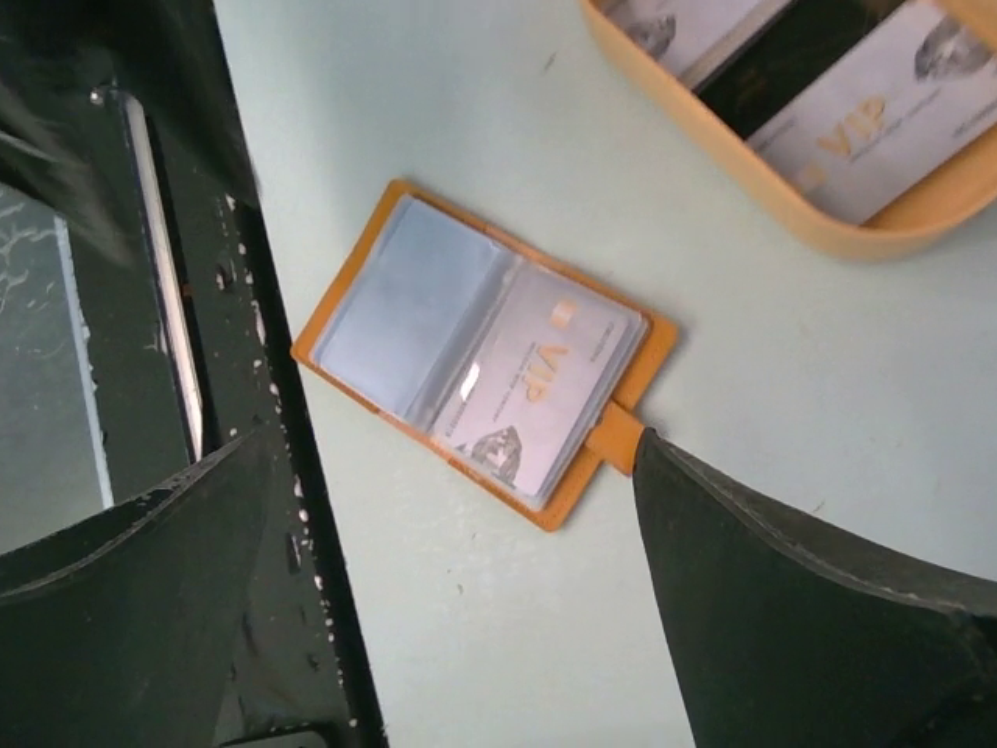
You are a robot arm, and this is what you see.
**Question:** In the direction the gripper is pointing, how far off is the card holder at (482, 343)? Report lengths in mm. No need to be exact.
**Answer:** 120 millimetres

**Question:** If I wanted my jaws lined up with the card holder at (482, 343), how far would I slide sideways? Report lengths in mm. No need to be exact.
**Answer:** right 13 millimetres

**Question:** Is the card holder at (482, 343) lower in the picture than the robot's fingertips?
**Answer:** no

